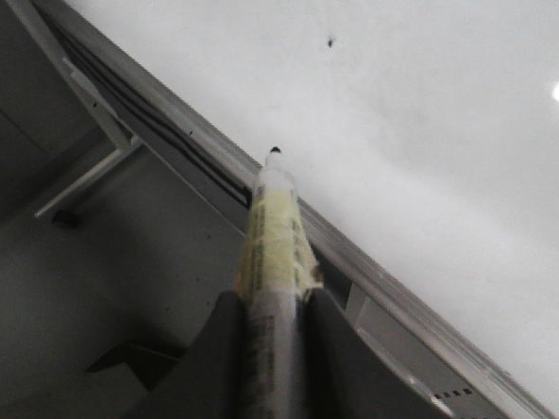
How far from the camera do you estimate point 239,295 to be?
11.2 centimetres

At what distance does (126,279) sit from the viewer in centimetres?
116.3

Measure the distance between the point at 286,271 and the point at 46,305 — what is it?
1.206m

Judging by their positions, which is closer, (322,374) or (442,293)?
(322,374)

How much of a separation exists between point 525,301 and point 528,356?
1.17 inches

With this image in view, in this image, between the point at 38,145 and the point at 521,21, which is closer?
the point at 521,21

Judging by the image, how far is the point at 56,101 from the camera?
3.669 ft

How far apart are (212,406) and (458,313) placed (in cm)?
21.3

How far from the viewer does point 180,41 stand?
1.050ft

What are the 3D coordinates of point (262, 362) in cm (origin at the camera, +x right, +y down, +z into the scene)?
(-0.4, 3.1, 9.3)

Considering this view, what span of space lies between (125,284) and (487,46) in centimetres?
109.7

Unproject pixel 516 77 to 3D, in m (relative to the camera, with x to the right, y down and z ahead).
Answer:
(0.103, -0.057, 0.203)

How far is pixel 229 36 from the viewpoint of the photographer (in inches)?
11.53

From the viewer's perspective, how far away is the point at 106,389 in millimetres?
774

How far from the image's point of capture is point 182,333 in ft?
3.598

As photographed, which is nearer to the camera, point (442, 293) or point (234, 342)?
point (234, 342)

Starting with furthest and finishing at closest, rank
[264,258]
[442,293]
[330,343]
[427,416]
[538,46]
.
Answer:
[442,293]
[538,46]
[264,258]
[330,343]
[427,416]

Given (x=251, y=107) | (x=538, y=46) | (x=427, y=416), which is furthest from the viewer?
(x=251, y=107)

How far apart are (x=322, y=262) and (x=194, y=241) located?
2.997ft

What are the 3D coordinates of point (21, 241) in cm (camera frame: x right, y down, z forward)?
(-67.8, 8.3, 122.2)

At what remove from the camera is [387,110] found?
0.243m

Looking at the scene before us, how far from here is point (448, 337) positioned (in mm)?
257
